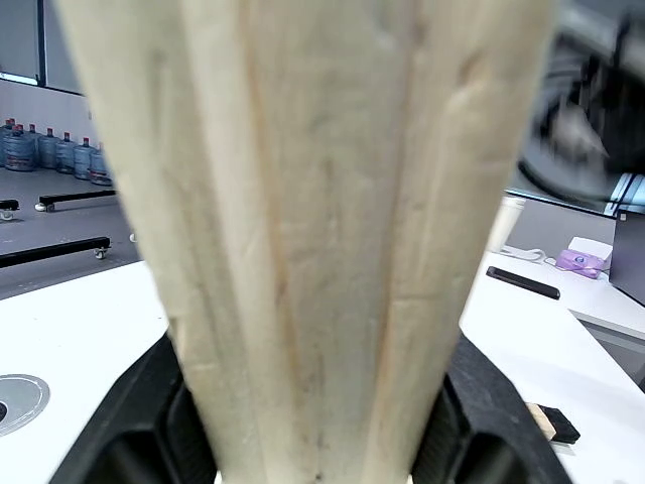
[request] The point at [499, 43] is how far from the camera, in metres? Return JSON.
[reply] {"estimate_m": 0.070}
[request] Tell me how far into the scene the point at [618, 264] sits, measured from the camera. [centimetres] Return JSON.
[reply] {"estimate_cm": 98.0}
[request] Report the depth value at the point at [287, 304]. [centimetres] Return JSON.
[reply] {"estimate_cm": 5.1}
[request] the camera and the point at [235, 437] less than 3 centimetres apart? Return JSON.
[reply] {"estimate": false}
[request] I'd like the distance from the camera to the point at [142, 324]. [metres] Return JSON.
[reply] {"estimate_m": 0.320}
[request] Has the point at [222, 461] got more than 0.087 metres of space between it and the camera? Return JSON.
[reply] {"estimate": false}
